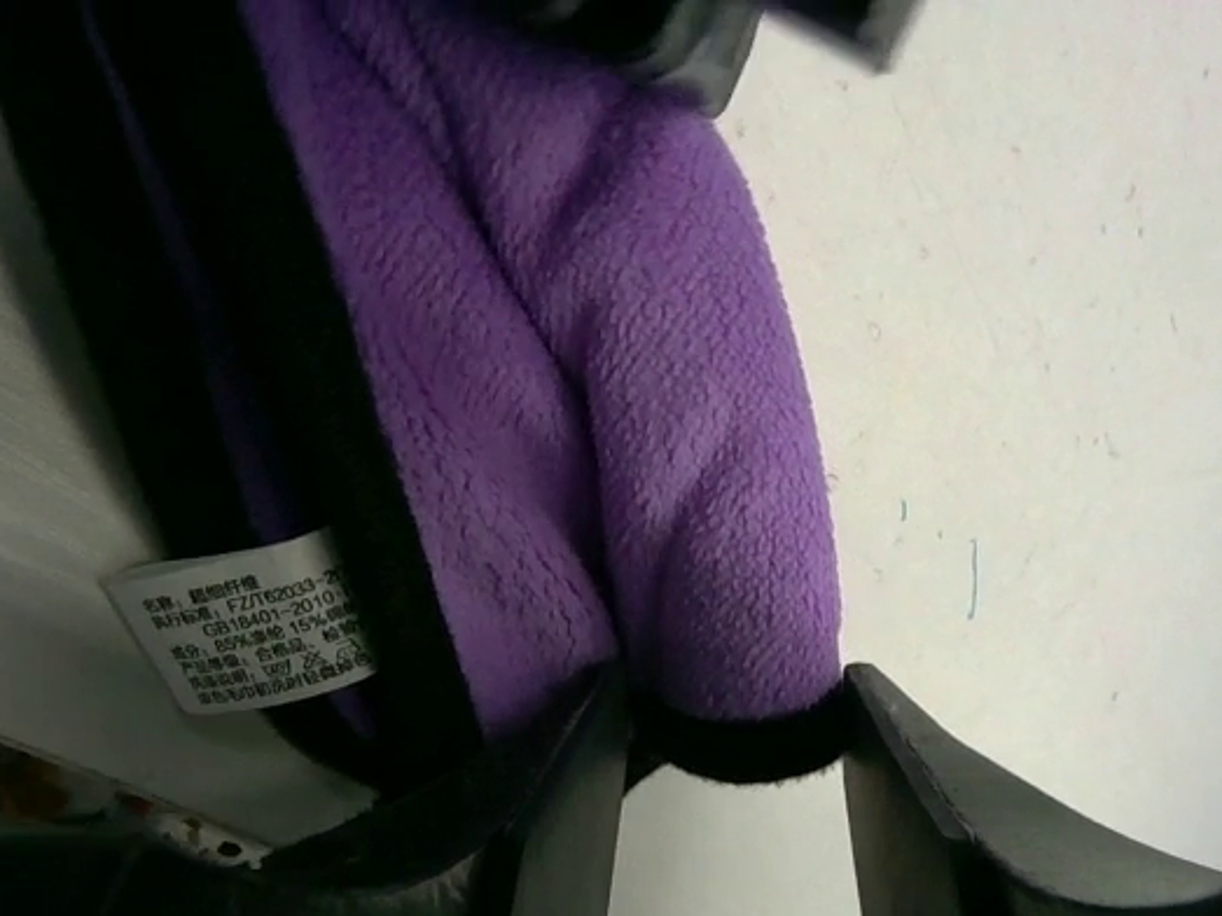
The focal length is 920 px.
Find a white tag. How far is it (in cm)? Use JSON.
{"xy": [251, 629], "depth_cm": 10.6}
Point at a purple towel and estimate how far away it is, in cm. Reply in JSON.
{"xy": [543, 232], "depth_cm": 11.6}
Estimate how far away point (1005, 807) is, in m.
0.088
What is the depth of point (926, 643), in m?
0.252
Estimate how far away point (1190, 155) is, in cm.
31.1
